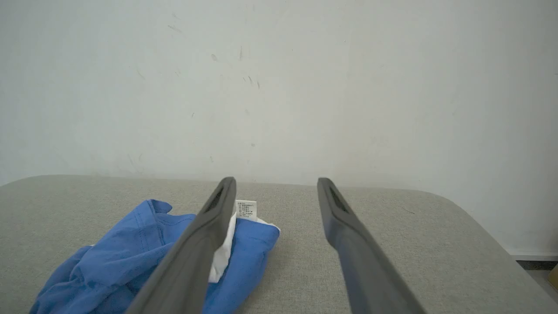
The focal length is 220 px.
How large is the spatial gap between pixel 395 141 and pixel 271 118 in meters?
0.30

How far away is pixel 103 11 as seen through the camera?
48.0 centimetres

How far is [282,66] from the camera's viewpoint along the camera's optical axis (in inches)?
18.68

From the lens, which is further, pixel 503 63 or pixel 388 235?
pixel 503 63

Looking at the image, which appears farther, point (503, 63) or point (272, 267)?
point (503, 63)

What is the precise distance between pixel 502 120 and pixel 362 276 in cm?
62.7

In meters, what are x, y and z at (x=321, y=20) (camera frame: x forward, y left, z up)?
(0.426, -0.088, 0.271)

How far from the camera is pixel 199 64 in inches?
19.64

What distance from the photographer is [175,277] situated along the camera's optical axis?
6.0 cm

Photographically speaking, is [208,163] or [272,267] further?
[208,163]

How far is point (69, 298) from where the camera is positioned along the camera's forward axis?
18.3 cm

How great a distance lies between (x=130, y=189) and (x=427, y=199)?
613mm

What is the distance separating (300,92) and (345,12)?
0.17m

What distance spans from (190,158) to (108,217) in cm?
28.5

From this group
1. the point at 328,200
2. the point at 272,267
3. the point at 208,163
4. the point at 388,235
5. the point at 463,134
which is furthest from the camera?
the point at 208,163

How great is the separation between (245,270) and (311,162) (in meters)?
0.38

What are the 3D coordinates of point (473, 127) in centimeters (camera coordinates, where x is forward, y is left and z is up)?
(47.1, -44.2, 6.4)

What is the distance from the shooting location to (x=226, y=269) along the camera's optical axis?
0.23 meters

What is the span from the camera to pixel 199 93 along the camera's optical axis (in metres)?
0.53

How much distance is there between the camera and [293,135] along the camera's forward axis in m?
0.54

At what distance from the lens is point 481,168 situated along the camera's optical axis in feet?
1.67

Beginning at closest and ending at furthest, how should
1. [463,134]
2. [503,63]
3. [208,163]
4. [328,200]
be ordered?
[328,200] < [503,63] < [463,134] < [208,163]

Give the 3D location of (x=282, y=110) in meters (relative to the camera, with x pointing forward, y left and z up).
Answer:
(0.518, -0.013, 0.109)
